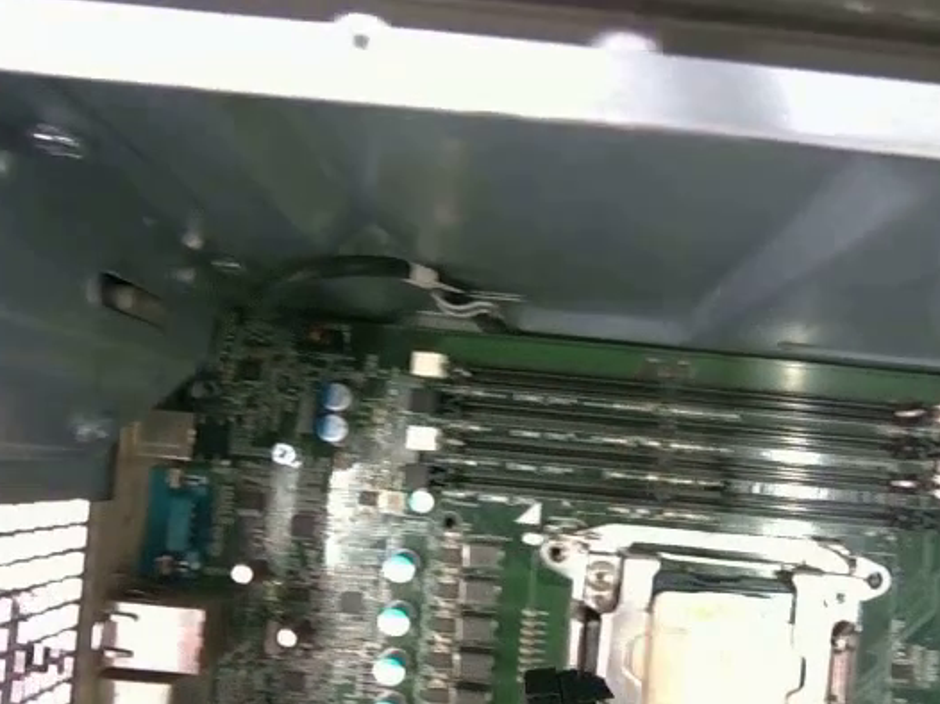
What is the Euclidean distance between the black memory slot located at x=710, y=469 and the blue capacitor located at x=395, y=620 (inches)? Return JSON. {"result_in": 3.9}
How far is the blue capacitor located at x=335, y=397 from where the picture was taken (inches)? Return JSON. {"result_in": 7.9}
